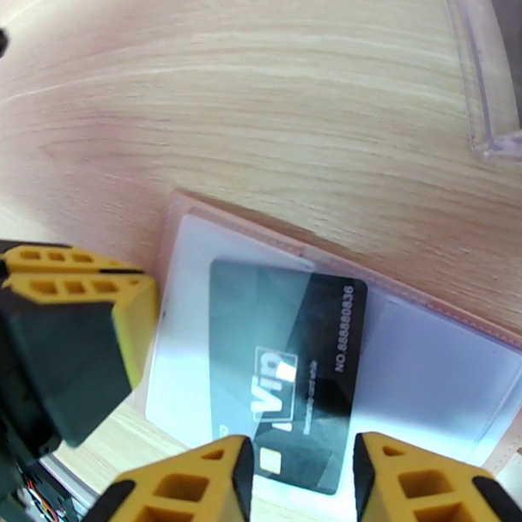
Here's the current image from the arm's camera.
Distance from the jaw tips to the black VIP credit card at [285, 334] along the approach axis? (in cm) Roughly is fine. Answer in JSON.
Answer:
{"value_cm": 4}
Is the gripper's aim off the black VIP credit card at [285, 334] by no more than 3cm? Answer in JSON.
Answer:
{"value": true}
